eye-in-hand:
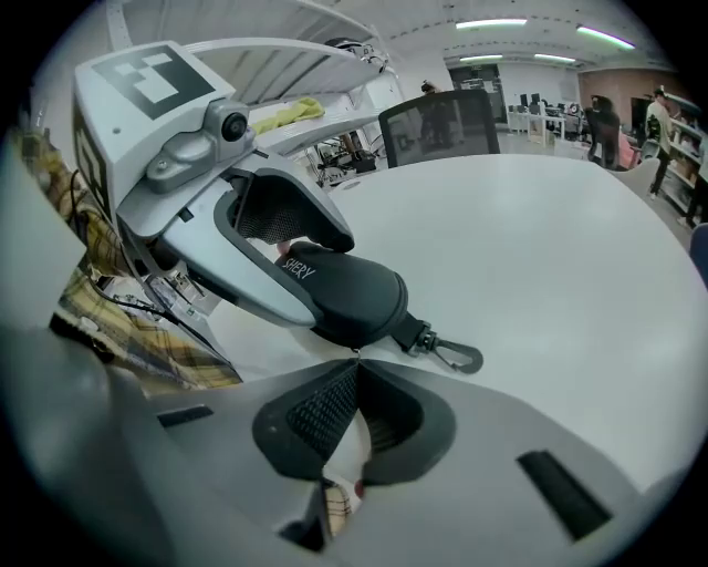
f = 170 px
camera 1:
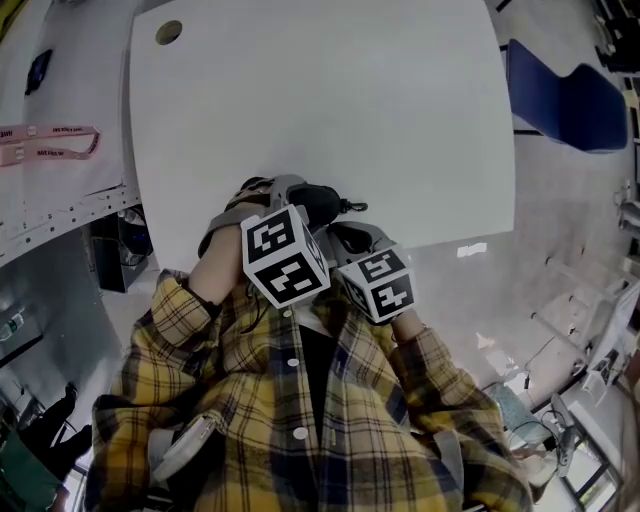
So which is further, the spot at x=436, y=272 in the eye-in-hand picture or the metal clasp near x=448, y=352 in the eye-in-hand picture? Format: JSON {"answer": "spot at x=436, y=272 in the eye-in-hand picture"}
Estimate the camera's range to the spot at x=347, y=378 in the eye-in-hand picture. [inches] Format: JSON {"answer_in": 3.4}
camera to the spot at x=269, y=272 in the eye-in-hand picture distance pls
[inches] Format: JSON {"answer_in": 3.1}
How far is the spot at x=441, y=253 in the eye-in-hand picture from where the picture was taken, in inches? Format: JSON {"answer_in": 6.6}
